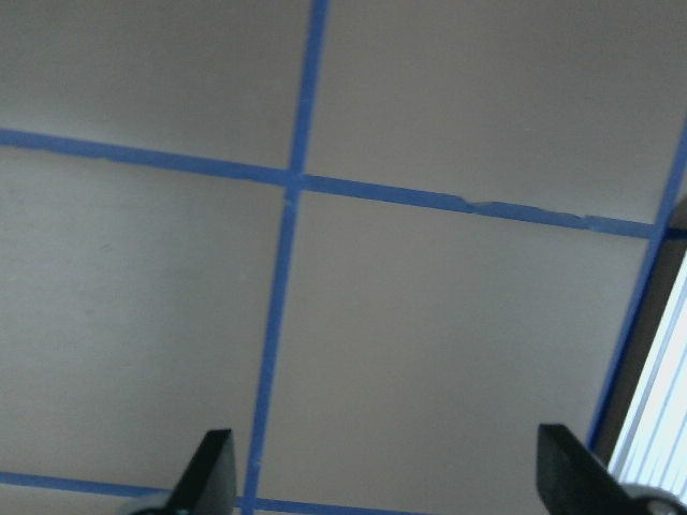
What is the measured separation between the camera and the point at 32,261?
0.34 m

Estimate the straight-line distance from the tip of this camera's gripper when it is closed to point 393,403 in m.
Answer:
0.23

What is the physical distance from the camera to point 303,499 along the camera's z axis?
0.40m

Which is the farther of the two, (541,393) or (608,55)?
(541,393)

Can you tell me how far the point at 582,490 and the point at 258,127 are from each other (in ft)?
0.89

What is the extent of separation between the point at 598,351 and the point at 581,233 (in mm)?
94

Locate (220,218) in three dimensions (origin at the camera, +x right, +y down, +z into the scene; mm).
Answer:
(-84, -26, 334)

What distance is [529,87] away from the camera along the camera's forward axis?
1.062 ft

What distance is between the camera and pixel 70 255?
1.108 feet

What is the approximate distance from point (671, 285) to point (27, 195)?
1.484 feet

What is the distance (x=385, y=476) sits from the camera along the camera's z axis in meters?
0.40

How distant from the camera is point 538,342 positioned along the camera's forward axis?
14.60 inches

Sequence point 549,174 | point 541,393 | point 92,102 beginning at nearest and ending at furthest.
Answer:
point 92,102 → point 549,174 → point 541,393

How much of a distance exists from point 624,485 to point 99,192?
45.9 cm

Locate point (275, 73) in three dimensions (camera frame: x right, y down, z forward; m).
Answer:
(-0.044, -0.115, 0.313)

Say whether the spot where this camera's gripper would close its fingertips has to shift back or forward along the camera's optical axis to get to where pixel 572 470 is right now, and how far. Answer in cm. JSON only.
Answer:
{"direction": "back", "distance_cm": 3.8}

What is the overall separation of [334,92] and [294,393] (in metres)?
0.21

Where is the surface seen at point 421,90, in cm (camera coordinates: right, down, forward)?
(4.8, -10.7, 32.0)

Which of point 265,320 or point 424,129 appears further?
point 265,320

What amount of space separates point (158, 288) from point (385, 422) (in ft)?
0.64

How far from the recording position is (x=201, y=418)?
0.37 metres

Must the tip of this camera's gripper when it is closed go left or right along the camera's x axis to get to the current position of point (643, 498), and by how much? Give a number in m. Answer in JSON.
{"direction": "right", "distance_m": 0.052}

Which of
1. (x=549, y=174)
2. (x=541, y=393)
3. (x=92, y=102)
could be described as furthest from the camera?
(x=541, y=393)

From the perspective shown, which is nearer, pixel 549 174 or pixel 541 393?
pixel 549 174

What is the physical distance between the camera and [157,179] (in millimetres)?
327

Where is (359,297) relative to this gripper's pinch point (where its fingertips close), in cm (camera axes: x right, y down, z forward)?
(-0.2, -2.9, 19.4)

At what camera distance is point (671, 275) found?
1.186 ft
